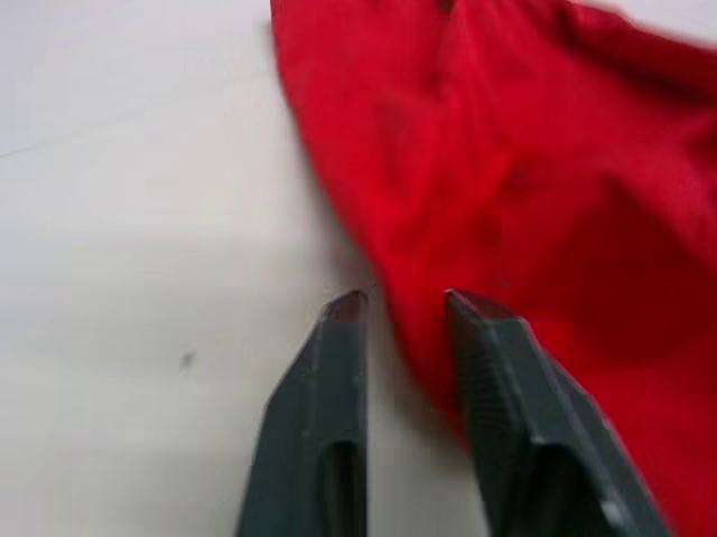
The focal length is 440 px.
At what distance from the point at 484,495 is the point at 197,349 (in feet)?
0.242

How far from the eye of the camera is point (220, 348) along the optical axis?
0.110 m

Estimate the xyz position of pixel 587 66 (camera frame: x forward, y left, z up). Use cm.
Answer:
(18.2, -9.6, 8.4)

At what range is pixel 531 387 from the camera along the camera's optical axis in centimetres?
6.2

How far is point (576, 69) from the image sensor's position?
0.181m

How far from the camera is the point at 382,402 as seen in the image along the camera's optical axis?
0.306 ft

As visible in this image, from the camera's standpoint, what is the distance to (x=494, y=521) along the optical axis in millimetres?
69

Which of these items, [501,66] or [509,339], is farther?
[501,66]

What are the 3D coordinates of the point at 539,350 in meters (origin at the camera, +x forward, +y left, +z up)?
(0.068, -0.028, -0.013)

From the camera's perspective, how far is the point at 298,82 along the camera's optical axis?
0.552 feet

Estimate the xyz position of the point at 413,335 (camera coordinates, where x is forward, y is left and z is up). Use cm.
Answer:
(9.6, -1.2, -1.5)

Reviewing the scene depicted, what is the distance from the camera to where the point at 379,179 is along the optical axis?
0.126 m

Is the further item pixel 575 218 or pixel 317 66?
pixel 317 66

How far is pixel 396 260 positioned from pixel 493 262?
1.01 inches

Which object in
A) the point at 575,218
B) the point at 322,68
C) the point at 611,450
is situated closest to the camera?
the point at 611,450

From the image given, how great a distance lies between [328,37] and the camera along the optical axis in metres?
0.176

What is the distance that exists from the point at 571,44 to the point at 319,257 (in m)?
0.154

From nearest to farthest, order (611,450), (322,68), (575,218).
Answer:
(611,450)
(575,218)
(322,68)

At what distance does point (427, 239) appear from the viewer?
11.5cm

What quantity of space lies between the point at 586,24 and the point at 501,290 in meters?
0.149

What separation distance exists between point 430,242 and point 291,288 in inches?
1.53

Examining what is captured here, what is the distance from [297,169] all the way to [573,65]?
124 mm
